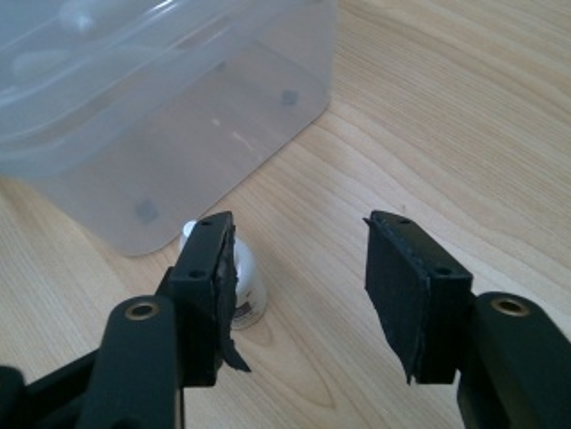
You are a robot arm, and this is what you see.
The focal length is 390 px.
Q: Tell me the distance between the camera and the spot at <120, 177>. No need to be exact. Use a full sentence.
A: The spot at <120, 177> sits 158 mm from the camera.
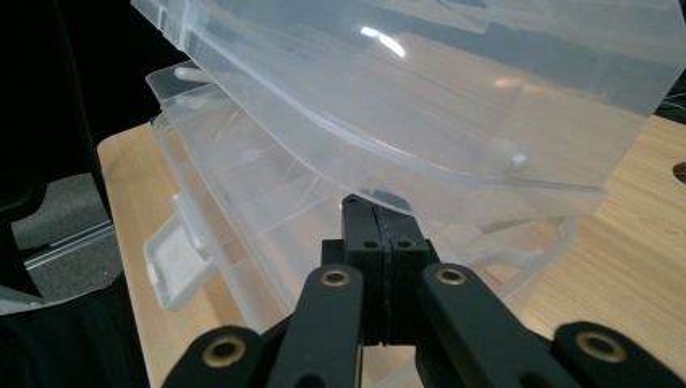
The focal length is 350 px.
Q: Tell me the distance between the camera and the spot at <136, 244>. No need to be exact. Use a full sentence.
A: The spot at <136, 244> sits 355 mm from the camera.
